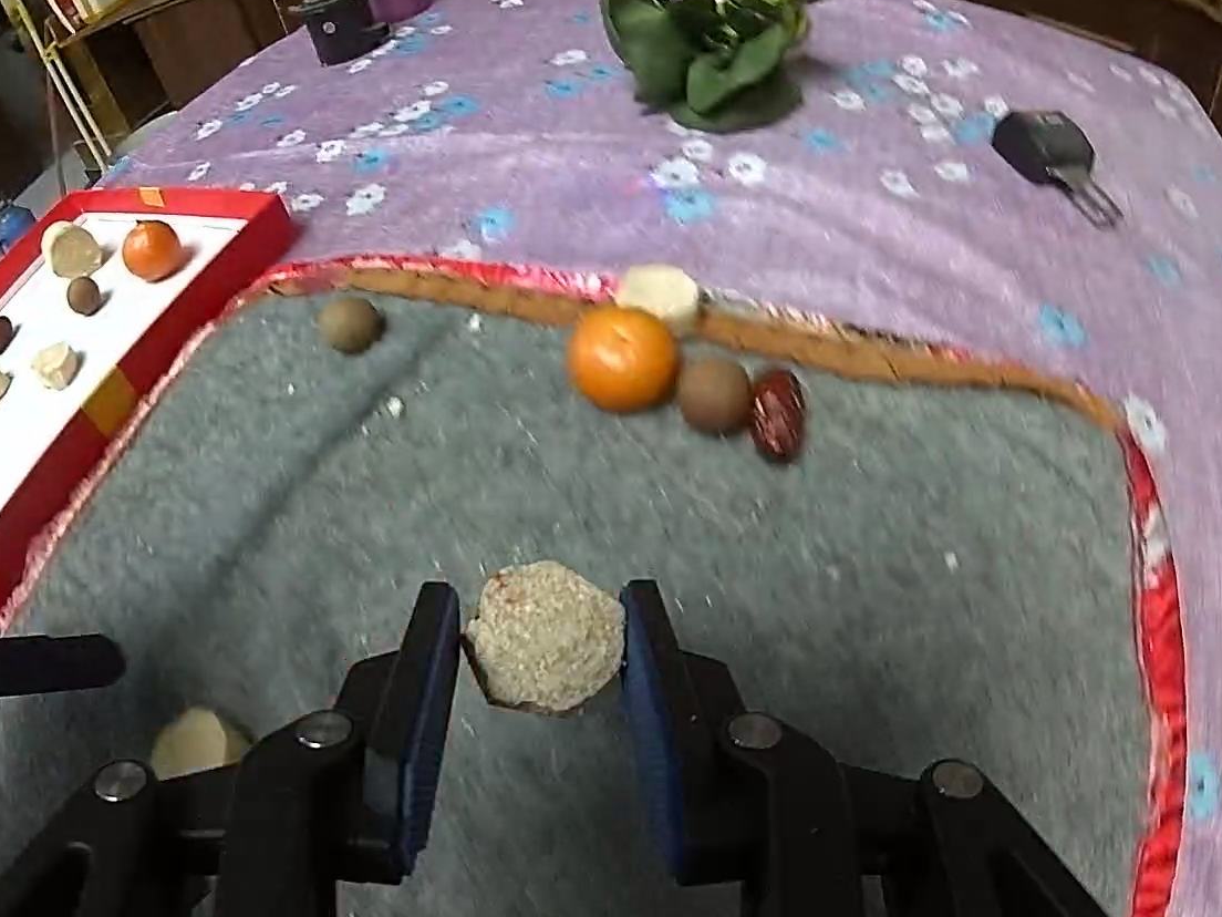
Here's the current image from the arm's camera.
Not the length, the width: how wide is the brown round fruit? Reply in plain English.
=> About 24 millimetres across.
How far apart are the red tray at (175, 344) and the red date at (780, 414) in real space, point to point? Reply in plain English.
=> That's roughly 255 millimetres.
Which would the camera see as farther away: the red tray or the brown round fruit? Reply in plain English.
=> the red tray
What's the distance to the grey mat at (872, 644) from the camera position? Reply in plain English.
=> It's 163 millimetres away.
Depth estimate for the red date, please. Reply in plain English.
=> Somewhere near 193 millimetres.
